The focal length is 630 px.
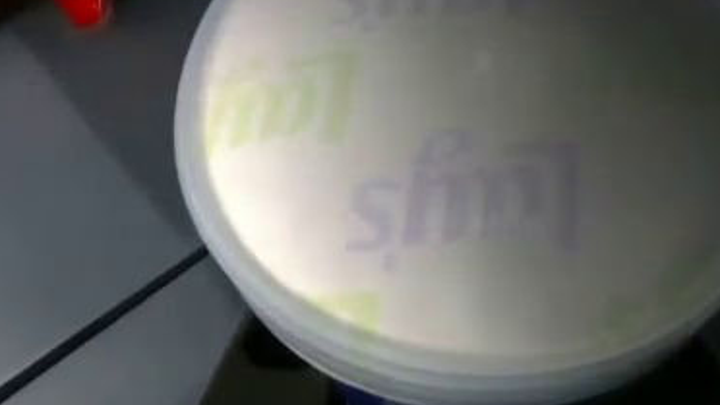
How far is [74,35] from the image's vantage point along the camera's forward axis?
359mm

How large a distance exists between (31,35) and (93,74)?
1.92 inches

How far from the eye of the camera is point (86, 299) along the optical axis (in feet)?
0.913

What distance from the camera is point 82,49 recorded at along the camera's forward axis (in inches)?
13.93

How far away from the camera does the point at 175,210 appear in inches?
11.86

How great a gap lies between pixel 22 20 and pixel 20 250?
14.8 centimetres

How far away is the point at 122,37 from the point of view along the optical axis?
357 millimetres

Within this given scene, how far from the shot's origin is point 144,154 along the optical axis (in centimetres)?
31.8

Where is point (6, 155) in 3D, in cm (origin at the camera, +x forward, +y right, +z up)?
(31.8, -17.1, 2.2)

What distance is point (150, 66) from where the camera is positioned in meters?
0.346

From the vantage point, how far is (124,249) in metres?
0.290

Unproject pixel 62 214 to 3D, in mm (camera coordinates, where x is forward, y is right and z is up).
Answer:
(301, -136, -6)

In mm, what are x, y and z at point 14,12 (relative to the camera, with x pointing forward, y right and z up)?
(368, -193, 107)

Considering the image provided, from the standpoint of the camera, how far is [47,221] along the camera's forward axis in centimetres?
29.9
